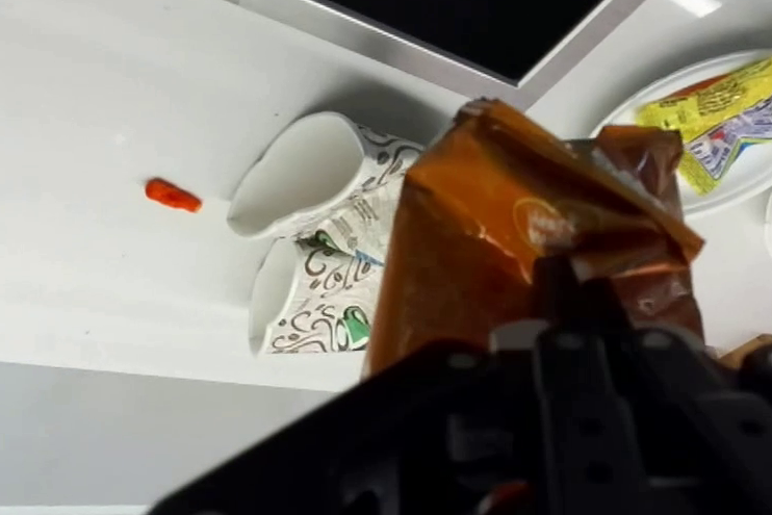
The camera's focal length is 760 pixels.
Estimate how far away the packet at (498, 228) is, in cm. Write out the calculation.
Actual span ~ 6.5 cm
Opposite edges: (389, 242), (681, 207)
Span in the image = sqrt((681 - 389)**2 + (242 - 207)**2) = 294 px
Distance = focal length * actual span / span in the image = 760 * 6.5 / 294 = 16.8 cm
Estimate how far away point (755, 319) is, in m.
0.701
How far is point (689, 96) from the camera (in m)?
0.382
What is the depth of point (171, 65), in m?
0.329
